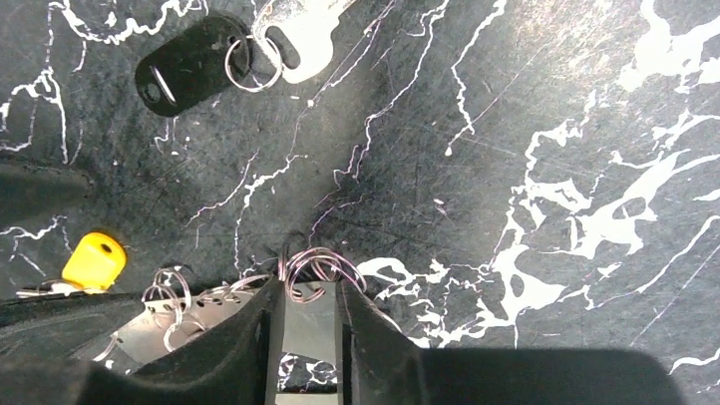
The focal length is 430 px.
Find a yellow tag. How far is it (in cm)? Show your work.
Pixel: (92, 268)
Edges: (74, 250), (116, 276)
Apparent size = √((116 − 74)² + (276 − 250)²) = 49 px
Physical size ≈ 2.3 cm
Depth = focal length × physical size ÷ apparent size = 430 × 2.3 ÷ 49 = 20.2 cm
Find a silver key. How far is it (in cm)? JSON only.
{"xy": [303, 16], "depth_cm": 13.0}
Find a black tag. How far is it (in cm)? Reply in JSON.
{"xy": [180, 74], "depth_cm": 14.6}
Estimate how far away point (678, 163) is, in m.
0.123
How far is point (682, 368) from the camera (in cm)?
15.4
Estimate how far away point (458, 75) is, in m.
0.127
